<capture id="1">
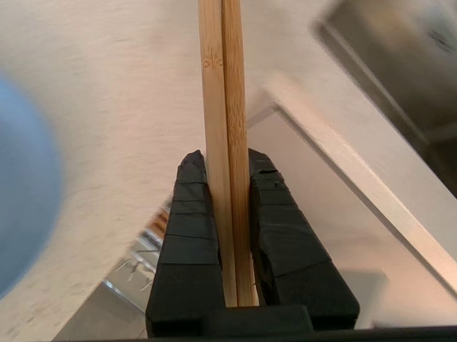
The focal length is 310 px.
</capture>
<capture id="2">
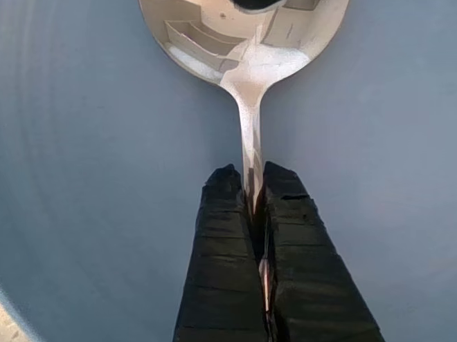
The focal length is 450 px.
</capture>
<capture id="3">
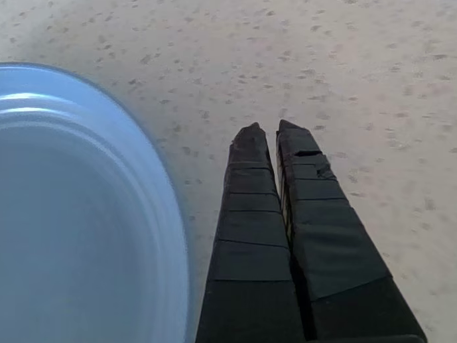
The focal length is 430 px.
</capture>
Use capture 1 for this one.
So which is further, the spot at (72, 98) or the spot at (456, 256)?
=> The spot at (456, 256)
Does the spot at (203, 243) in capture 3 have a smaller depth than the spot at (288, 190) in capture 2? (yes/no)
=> No
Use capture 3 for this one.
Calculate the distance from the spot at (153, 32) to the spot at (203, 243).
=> 10.9 centimeters
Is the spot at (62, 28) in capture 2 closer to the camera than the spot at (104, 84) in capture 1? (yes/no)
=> Yes
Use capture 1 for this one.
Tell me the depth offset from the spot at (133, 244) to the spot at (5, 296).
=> -5.3 centimeters
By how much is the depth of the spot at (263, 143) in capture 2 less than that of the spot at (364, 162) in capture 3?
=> 4.3 centimeters
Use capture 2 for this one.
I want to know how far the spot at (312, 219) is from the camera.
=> 10.6 centimeters
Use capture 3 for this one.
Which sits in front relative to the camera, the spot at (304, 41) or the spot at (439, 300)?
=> The spot at (439, 300)
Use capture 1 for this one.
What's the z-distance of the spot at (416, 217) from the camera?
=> 45.9 centimeters
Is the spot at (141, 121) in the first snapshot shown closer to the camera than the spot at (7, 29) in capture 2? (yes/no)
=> No
